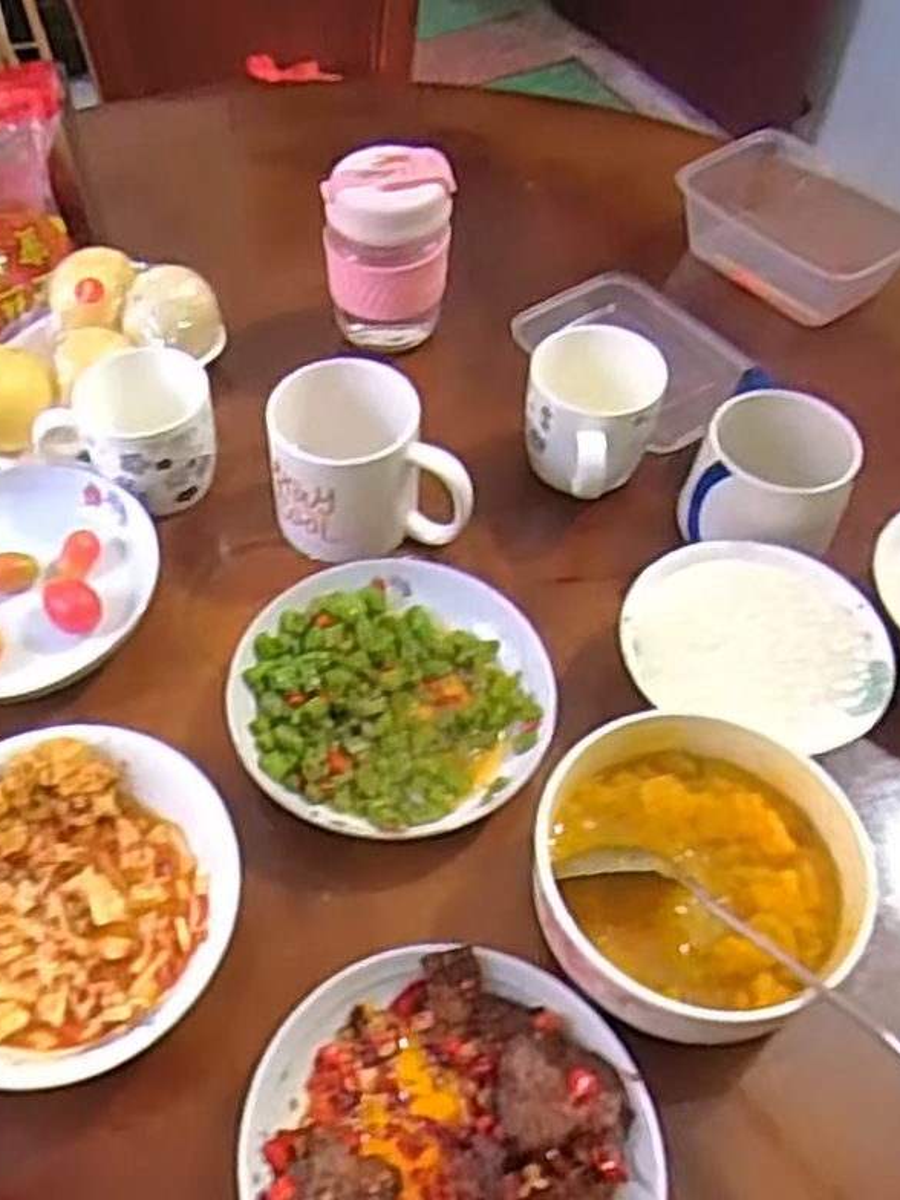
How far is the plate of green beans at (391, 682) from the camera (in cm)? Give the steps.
Edges: (224, 697), (558, 699)
Real span ≈ 19.0 cm
Span in pixels = √((558 − 224)² + (699 − 697)²) = 334 px
Focal length ≈ 1130 px
Depth = focal length × real span / span in pixels = 1130 × 19.0 / 334 = 64.3 cm
